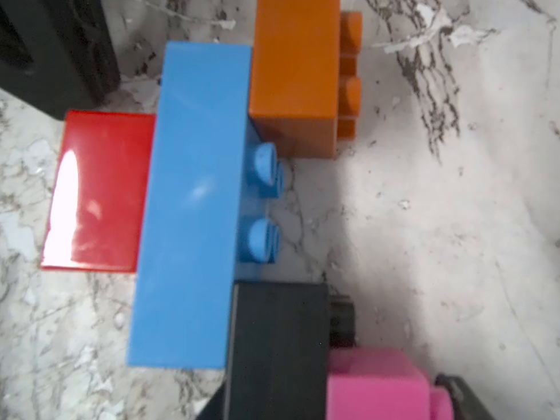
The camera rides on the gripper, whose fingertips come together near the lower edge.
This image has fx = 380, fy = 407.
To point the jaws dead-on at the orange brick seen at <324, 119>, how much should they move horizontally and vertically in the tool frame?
0.003 meters to the left, 0.062 meters up

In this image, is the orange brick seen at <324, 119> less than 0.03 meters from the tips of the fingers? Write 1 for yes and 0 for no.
0

